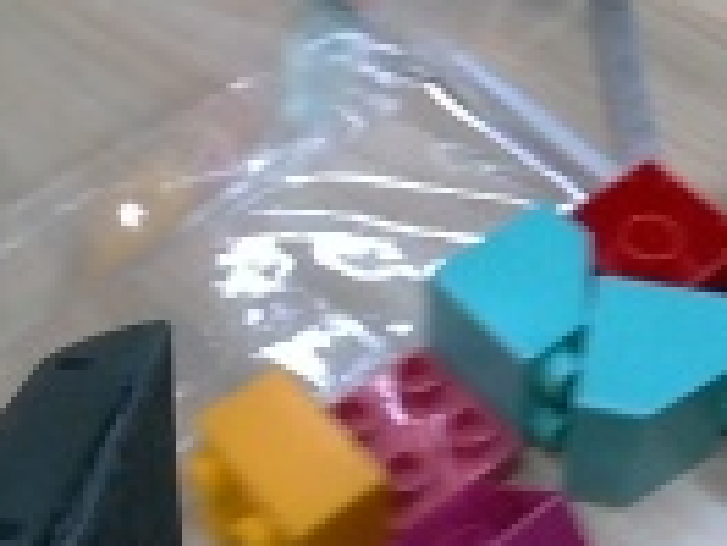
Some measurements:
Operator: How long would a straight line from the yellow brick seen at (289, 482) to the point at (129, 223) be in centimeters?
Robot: 10.6 cm
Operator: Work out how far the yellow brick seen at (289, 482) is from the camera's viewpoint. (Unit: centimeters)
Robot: 20.2 cm
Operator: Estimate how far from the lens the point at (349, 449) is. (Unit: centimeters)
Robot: 20.6 cm
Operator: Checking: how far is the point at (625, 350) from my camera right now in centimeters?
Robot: 21.5 cm
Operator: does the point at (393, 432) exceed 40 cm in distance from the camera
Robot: no
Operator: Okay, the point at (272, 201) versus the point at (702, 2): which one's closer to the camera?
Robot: the point at (272, 201)
